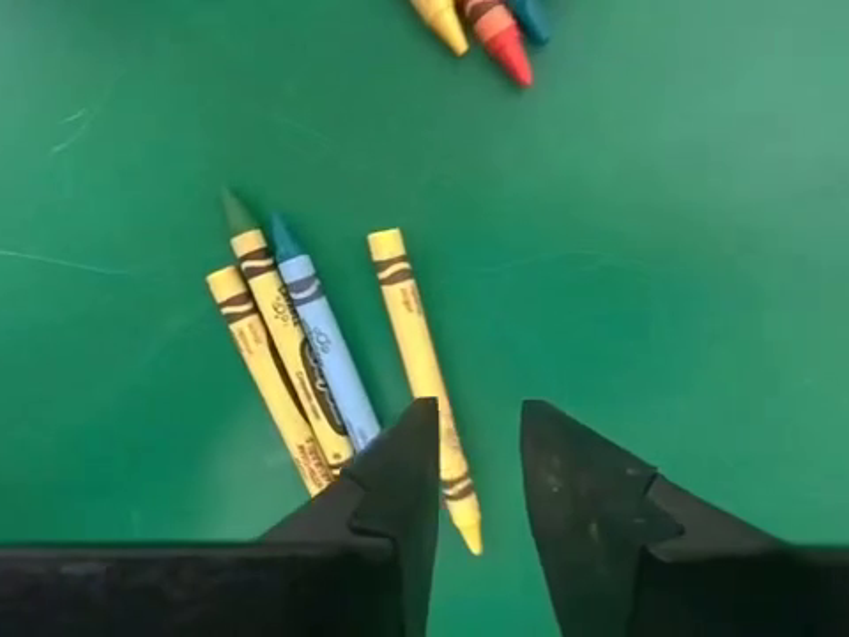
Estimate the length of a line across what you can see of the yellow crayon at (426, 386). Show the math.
Real span ≈ 9.4 cm
Opposite edges: (382, 230), (474, 553)
Span in the image = sqrt((474 - 382)^2 + (553 - 230)^2) = 336 px
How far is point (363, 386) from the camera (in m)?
0.156
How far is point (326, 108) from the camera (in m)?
0.145
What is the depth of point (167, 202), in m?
0.154
